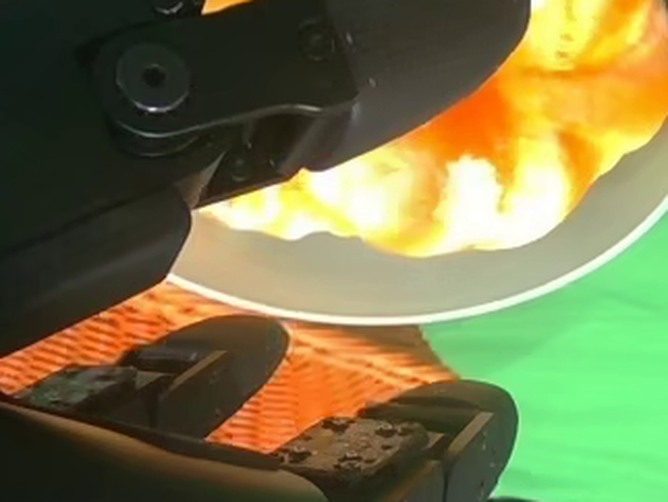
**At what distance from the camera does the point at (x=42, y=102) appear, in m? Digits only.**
0.08

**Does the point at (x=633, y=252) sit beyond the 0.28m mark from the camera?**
Yes

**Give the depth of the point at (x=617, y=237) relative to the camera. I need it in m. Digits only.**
0.26

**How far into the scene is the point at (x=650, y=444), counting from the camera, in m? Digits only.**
0.58

